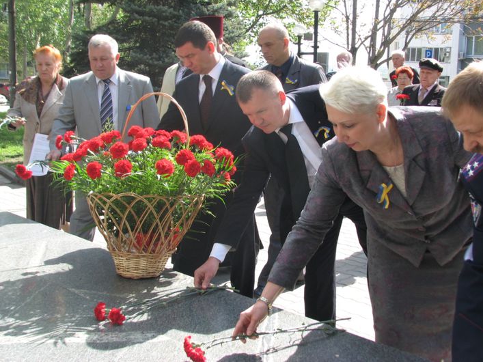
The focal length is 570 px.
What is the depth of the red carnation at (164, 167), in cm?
196.8
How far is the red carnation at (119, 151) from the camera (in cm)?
207.0
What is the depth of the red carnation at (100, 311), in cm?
187.1
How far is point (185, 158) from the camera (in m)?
2.053
